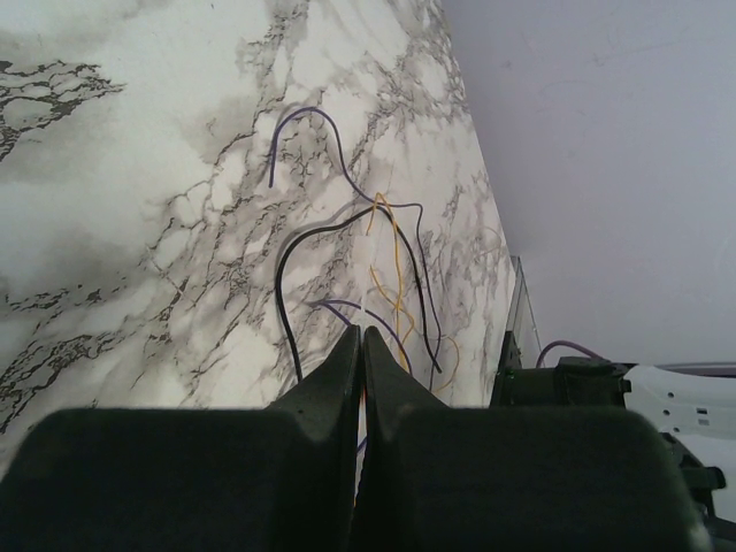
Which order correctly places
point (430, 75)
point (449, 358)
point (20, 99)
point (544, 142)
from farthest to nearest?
1. point (544, 142)
2. point (430, 75)
3. point (449, 358)
4. point (20, 99)

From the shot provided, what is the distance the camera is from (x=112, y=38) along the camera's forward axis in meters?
0.162

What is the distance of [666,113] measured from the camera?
2.063 feet

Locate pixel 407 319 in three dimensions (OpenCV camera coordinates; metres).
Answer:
(0.031, 0.032, 0.347)

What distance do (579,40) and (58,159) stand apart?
0.694 metres

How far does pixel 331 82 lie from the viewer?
300 mm

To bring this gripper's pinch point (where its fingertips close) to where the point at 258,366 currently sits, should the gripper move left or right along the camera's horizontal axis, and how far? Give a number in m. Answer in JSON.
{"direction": "left", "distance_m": 0.043}

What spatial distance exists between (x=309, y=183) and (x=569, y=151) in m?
0.579

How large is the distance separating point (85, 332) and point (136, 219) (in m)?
0.044

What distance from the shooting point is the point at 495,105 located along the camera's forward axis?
706mm

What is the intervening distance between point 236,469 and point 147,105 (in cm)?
17.8

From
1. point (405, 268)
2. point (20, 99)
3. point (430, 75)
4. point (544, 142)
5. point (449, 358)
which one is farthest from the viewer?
point (544, 142)

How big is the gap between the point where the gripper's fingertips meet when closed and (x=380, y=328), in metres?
0.159

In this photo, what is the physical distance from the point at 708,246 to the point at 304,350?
73.2cm

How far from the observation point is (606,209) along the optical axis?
0.719 m

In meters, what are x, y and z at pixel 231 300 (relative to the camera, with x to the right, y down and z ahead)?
(-0.058, 0.010, 0.194)

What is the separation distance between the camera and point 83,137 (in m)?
0.147

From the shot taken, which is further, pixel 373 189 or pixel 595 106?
pixel 595 106

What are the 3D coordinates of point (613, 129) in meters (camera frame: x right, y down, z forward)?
(0.365, -0.220, 0.663)

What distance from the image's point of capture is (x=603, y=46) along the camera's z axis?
62.1 centimetres

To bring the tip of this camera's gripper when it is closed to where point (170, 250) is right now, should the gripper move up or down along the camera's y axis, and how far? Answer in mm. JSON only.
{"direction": "up", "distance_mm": 28}

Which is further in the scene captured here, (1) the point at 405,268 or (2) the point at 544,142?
(2) the point at 544,142

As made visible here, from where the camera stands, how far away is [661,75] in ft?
2.007

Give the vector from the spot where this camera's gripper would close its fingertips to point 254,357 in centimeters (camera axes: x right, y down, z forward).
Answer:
(-4.4, 1.7, 5.0)

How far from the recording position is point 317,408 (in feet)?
0.264

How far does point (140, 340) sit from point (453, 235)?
0.375 meters

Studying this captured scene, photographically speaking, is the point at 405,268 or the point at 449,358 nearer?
the point at 405,268
